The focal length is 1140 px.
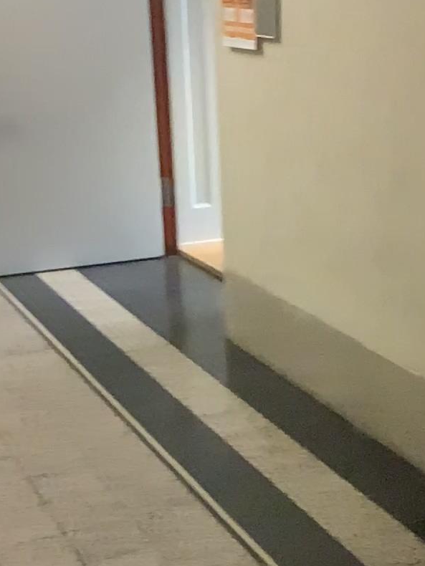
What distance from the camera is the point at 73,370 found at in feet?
14.6

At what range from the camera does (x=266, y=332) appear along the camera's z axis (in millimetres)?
4374

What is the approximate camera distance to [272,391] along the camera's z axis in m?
4.12

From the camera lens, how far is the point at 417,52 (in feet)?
10.3

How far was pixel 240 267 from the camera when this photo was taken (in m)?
4.52

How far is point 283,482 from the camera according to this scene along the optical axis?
3381mm

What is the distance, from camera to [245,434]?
3.75m

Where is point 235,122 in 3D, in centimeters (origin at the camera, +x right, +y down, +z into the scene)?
(9, -60, 430)

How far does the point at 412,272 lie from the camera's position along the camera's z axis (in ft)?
10.9

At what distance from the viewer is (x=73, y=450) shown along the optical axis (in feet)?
12.1
